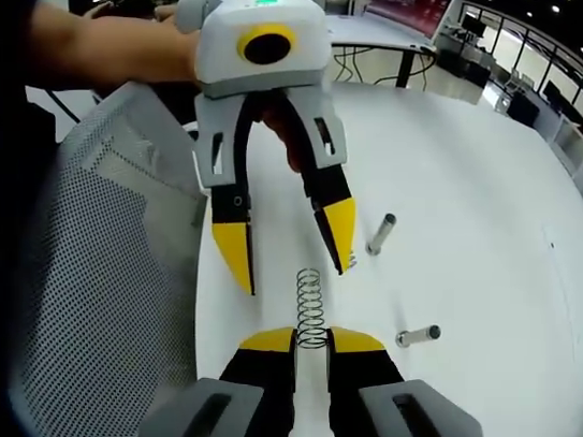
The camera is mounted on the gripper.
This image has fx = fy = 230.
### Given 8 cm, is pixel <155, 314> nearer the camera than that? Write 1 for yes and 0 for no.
0

